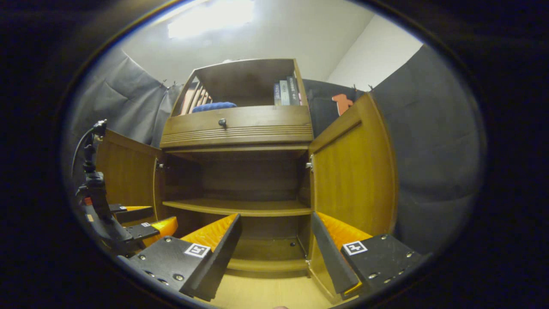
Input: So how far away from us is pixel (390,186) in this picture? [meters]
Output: 0.110 m
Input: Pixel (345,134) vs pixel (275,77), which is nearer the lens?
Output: pixel (345,134)
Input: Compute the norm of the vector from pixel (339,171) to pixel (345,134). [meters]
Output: 0.082 m
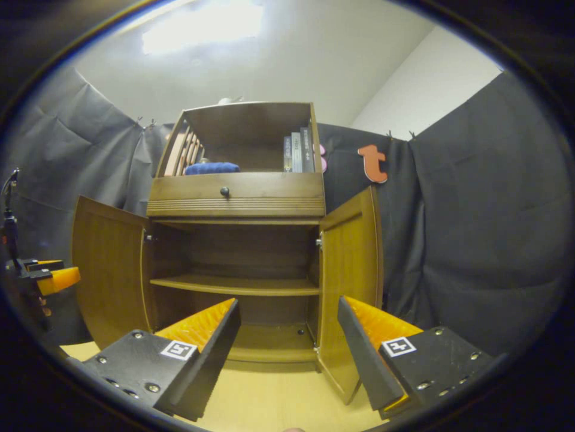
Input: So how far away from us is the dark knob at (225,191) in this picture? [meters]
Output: 0.527 m
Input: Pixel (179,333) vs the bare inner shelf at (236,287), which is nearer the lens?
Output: pixel (179,333)
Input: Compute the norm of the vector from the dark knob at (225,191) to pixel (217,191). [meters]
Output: 0.038 m
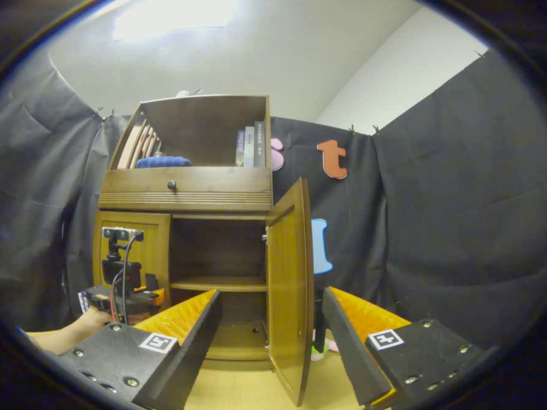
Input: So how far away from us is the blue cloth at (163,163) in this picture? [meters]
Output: 0.575 m
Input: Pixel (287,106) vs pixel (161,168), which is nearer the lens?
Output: pixel (161,168)
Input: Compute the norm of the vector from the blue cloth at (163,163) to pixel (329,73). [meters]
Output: 2.377 m
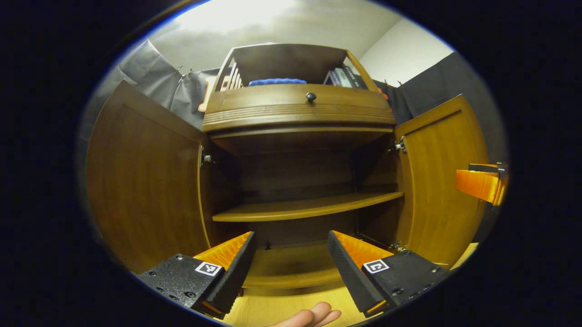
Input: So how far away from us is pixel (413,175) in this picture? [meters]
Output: 0.267 m
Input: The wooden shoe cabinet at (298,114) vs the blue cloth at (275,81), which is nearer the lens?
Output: the wooden shoe cabinet
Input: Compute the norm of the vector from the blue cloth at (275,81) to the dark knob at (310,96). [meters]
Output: 0.141 m
